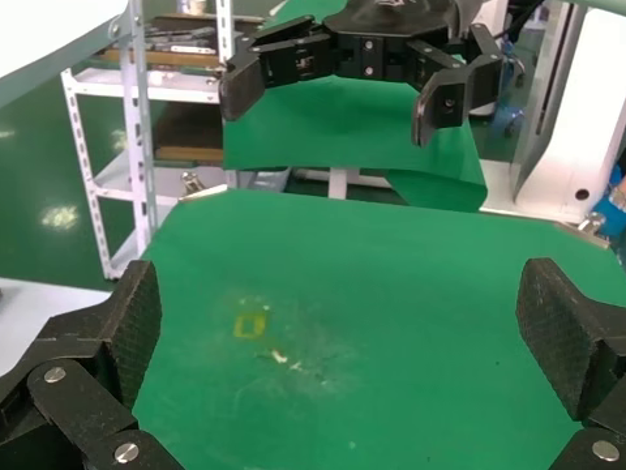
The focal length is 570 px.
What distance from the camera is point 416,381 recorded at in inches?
21.24

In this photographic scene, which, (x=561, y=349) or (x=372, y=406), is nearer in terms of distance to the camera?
(x=561, y=349)

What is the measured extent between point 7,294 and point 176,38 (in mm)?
1007

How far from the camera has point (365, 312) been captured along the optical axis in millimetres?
619

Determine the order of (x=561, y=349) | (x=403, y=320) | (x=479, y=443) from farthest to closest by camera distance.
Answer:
(x=403, y=320) > (x=479, y=443) > (x=561, y=349)

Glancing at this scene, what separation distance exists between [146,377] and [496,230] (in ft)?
1.63

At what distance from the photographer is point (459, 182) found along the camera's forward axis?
1.30 metres

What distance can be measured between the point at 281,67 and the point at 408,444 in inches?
12.88

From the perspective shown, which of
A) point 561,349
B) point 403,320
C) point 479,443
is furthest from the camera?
point 403,320

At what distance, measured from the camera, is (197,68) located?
146.1cm

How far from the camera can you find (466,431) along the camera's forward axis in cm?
49.5

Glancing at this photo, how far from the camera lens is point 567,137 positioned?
1.71 meters

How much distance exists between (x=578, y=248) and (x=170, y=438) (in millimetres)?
564

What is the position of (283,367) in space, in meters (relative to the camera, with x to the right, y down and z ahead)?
(-0.028, 0.127, 0.542)

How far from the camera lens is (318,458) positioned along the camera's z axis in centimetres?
46.1

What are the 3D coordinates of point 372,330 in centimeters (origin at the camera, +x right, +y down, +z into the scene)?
(6.2, 10.0, 59.5)

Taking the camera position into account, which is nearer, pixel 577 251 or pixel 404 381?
pixel 404 381

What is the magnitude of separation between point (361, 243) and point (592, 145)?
1.28 meters

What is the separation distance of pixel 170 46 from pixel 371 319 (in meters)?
1.14

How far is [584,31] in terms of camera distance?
61.56 inches

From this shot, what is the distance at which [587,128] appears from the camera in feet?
5.53

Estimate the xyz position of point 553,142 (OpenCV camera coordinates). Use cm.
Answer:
(72.8, -27.9, 173.6)

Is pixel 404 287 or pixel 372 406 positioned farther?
pixel 404 287
